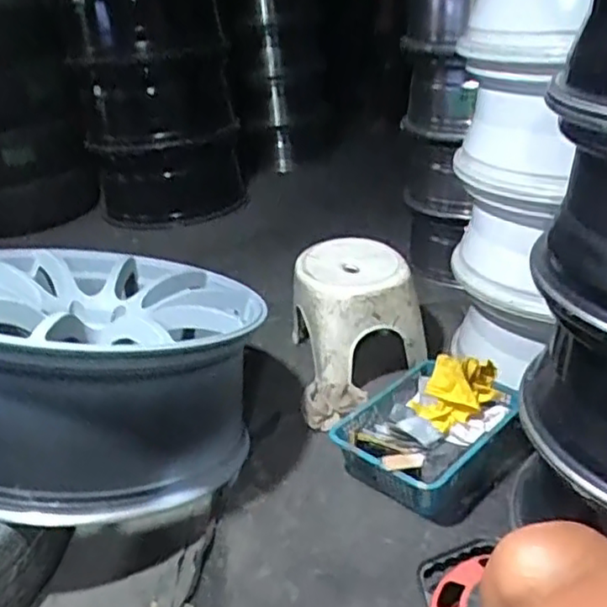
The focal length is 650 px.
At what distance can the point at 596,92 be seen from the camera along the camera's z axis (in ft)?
2.096

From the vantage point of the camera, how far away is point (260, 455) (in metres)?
1.194

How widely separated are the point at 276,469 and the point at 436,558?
0.362 metres

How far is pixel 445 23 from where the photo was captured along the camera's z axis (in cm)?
149.8

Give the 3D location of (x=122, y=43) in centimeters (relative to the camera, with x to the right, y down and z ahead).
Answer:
(-62.6, -90.0, 225.0)

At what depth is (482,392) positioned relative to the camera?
3.845 feet

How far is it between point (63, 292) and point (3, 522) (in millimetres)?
460

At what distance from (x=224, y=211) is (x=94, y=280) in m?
1.345

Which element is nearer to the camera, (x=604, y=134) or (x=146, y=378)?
(x=604, y=134)

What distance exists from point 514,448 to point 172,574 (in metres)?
0.606

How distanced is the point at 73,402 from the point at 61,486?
0.133 m

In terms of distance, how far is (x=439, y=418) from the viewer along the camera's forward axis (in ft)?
3.787

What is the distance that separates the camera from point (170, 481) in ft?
3.297

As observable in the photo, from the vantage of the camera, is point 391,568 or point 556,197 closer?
point 391,568

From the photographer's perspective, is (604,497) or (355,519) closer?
(604,497)

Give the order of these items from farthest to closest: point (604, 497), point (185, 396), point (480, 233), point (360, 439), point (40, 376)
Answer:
point (480, 233)
point (360, 439)
point (185, 396)
point (40, 376)
point (604, 497)

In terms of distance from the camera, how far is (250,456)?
3.911 ft

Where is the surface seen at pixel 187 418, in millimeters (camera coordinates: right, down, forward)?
(-178, 177, 1003)

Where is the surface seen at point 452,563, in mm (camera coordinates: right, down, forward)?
(209, 364, 911)

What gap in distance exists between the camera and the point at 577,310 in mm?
719

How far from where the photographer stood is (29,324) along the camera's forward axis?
39.75 inches

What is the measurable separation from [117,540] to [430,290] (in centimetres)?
97.5

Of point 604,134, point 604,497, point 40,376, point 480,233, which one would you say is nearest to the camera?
point 604,134
